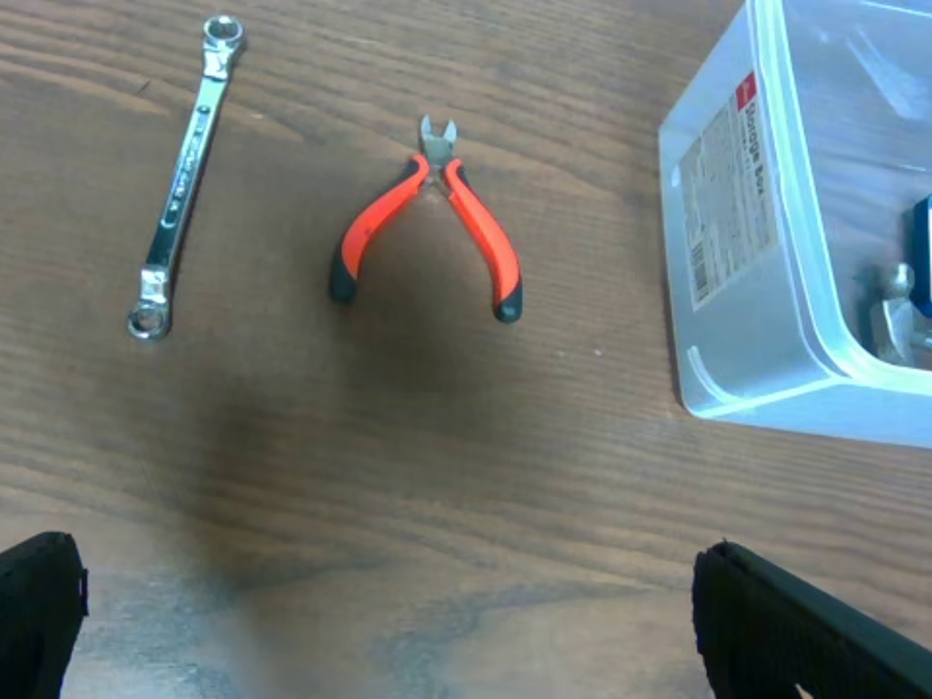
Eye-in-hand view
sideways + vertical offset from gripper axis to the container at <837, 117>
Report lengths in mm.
Right: 238 mm and up: 37 mm
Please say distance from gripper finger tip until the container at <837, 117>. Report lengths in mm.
371 mm
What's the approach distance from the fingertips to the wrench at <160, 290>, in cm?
17.0 cm
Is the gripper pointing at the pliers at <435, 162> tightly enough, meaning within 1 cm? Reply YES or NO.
NO
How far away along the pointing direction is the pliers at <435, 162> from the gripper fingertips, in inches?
9.5 in
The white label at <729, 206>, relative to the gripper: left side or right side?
Right
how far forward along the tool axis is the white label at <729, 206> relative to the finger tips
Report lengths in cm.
15.8 cm
